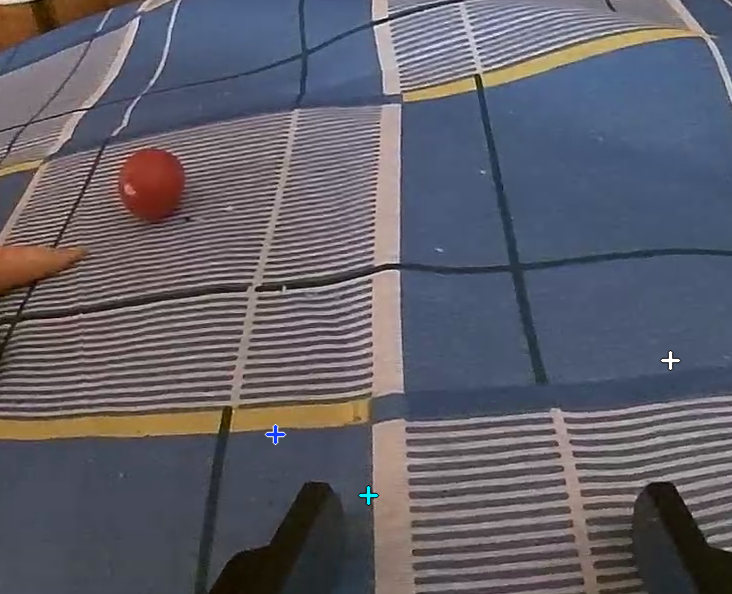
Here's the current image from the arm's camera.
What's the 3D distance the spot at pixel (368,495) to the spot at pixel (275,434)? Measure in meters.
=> 0.028
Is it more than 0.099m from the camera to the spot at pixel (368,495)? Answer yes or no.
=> Yes.
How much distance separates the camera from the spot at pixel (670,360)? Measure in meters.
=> 0.136
